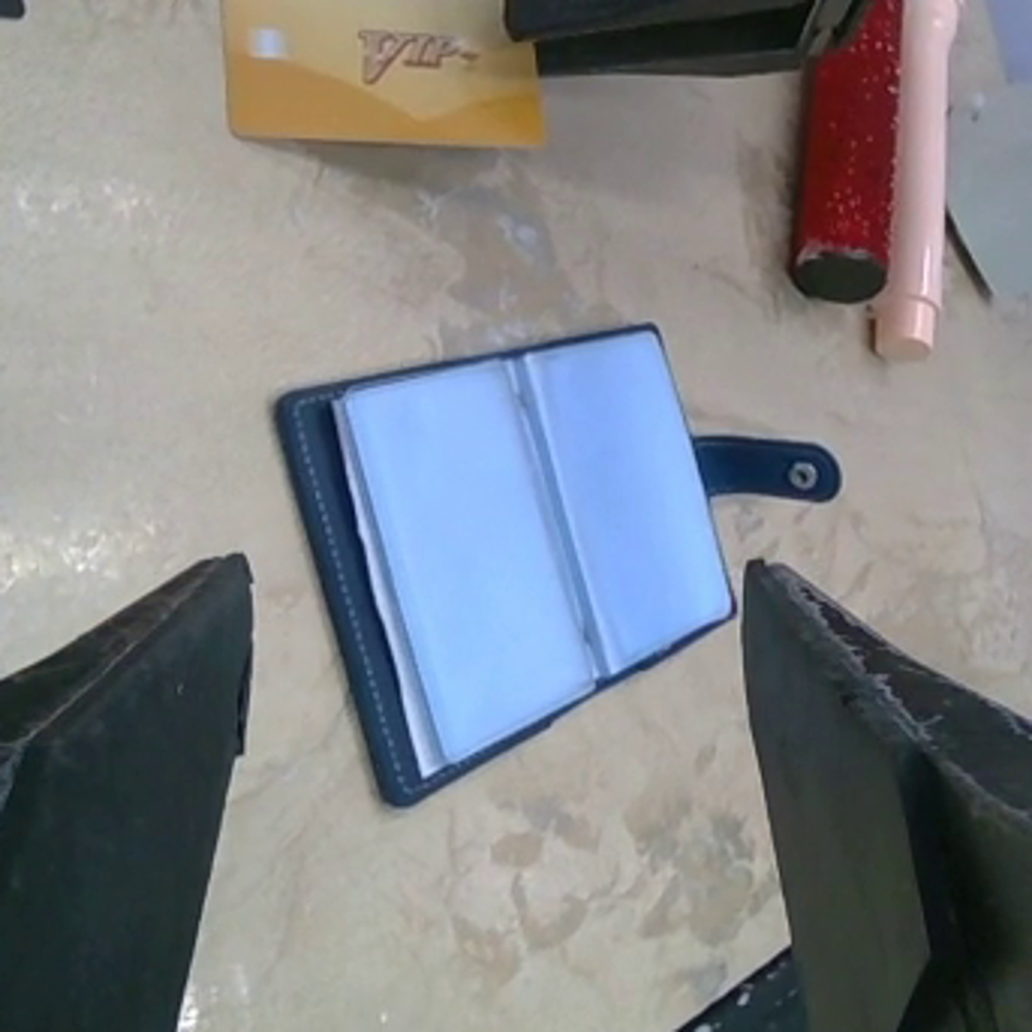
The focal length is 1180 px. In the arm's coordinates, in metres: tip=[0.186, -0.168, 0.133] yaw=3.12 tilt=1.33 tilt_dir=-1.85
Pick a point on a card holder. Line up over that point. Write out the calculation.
Card holder: at (735, 467)
Where the gripper would land: (52, 677)
Gap right in the picture ≈ 0.217 m
Gap up in the picture ≈ 0.090 m
Picture right, in the arm's axes = (cos(yaw), sin(yaw)) = (cos(3.12), sin(3.12)) = (-1.000, 0.022)
Picture up, in the arm's axes = (-sin(yaw), cos(yaw)) = (-0.022, -1.000)
Move = gap right × picture right + gap up × picture up = 0.217 × (-1.000, 0.022) + 0.090 × (-0.022, -1.000) = (-0.219, -0.085) m
Target = tip + move = (0.186, -0.168) + (-0.219, -0.085) = (-0.033, -0.253) m
Distance to move = √((-0.219)² + (-0.085)²) = 0.235 m
Lined up before the move (within 0.02 m)? 0.235 ≥ 0.02, so no
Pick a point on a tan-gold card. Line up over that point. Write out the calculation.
Tan-gold card: at (347, 49)
Where the gripper would land: (52, 677)
Gap right in the picture ≈ 0.052 m
Gap up in the picture ≈ 0.174 m
Picture right, in the arm's axes = (cos(yaw), sin(yaw)) = (cos(3.12), sin(3.12)) = (-1.000, 0.022)
Picture up, in the arm's axes = (-sin(yaw), cos(yaw)) = (-0.022, -1.000)
Move = gap right × picture right + gap up × picture up = 0.052 × (-1.000, 0.022) + 0.174 × (-0.022, -1.000) = (-0.056, -0.173) m
Target = tip + move = (0.186, -0.168) + (-0.056, -0.173) = (0.130, -0.341) m
Distance to move = √((-0.056)² + (-0.173)²) = 0.182 m
Lined up before the move (within 0.02 m)? 0.182 ≥ 0.02, so no
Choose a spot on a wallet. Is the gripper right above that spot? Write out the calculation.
Wallet: at (509, 522)
Where the gripper would land: (52, 677)
Gap right in the picture ≈ 0.115 m
Gap up in the picture ≈ 0.051 m
Picture right, in the arm's axes = (cos(yaw), sin(yaw)) = (cos(3.12), sin(3.12)) = (-1.000, 0.022)
Picture up, in the arm's axes = (-sin(yaw), cos(yaw)) = (-0.022, -1.000)
Move = gap right × picture right + gap up × picture up = 0.115 × (-1.000, 0.022) + 0.051 × (-0.022, -1.000) = (-0.116, -0.048) m
Target = tip + move = (0.186, -0.168) + (-0.116, -0.048) = (0.070, -0.216) m
Distance to move = √((-0.116)² + (-0.048)²) = 0.126 m
Lined up (within 0.02 m)? 0.126 ≥ 0.02, so no
